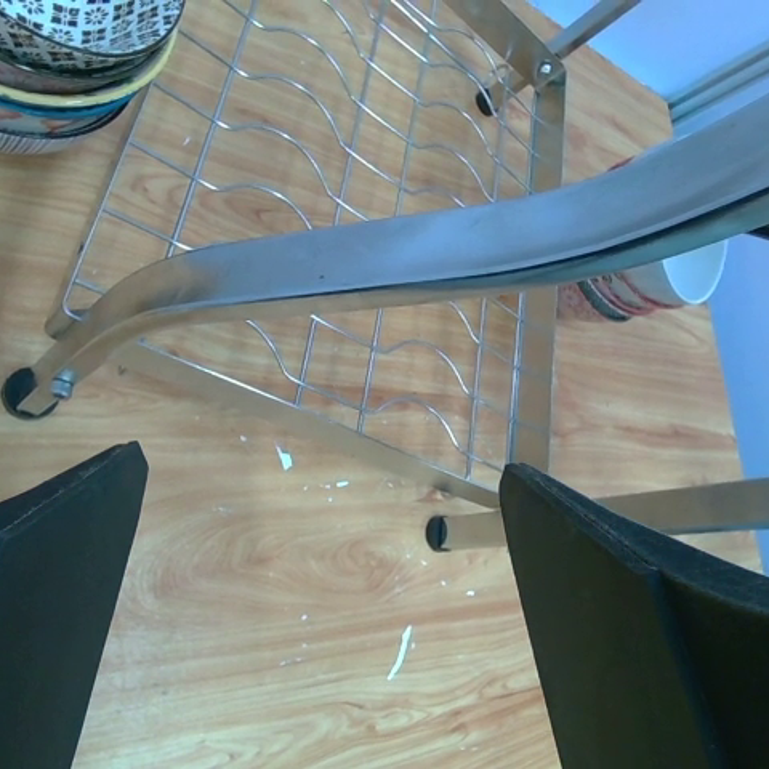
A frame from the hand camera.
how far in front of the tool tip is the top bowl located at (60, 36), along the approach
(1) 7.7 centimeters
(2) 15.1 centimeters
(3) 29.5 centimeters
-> 2
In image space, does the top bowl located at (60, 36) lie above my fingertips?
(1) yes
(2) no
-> 1
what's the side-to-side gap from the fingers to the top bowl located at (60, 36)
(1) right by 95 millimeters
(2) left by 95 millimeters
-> 2
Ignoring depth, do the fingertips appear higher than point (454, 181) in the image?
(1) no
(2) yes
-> 1
